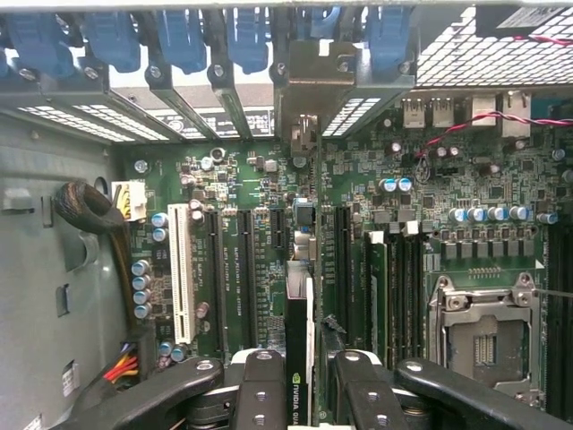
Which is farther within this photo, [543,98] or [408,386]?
[543,98]

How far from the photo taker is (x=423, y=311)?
23.1 centimetres

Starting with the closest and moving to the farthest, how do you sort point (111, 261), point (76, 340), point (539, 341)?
point (76, 340) → point (111, 261) → point (539, 341)

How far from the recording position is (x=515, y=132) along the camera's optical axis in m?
0.198

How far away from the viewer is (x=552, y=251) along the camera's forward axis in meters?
0.233

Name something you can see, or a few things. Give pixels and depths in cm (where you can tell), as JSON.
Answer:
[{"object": "open processor socket", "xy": [484, 341], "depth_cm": 23.4}, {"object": "gpu", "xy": [300, 313]}, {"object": "green motherboard", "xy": [243, 179], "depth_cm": 22.5}]

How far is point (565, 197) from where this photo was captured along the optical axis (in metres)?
0.232

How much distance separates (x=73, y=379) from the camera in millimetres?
173

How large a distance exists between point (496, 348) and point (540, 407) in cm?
5.2

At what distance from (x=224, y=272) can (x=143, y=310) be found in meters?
0.056

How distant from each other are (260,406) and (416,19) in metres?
0.117

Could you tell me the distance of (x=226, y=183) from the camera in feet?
0.737

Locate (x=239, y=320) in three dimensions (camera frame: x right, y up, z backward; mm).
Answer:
(-30, -66, -229)

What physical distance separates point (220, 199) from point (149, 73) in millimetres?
118

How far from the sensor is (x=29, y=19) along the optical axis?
0.096 meters

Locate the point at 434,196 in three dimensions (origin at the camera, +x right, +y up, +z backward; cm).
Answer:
(9.7, 1.5, -22.9)

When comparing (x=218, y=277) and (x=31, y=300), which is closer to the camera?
(x=31, y=300)

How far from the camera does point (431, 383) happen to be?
0.295 feet
